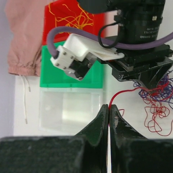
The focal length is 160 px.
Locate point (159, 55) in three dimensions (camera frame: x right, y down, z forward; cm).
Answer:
(10.1, -4.3, 20.3)

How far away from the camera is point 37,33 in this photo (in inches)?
22.52

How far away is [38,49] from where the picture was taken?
554 millimetres

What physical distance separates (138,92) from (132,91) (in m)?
0.02

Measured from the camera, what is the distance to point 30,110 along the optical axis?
0.63 meters

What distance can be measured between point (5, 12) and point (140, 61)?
0.69 metres

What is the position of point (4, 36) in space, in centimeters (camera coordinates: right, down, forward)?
(-34.3, -21.1, 71.8)

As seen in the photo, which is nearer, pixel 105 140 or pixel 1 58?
pixel 105 140

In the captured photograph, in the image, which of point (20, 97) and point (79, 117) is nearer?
point (79, 117)

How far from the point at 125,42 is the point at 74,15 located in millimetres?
319

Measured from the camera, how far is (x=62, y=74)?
515 millimetres

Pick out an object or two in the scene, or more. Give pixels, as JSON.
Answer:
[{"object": "single red wire", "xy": [121, 92]}]

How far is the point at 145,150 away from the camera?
0.098 feet

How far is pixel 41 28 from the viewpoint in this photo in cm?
56.6

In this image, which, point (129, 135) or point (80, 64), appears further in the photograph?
point (80, 64)

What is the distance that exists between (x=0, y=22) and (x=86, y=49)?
2.228 feet

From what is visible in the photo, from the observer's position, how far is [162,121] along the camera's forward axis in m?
0.32

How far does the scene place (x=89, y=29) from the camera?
418 millimetres
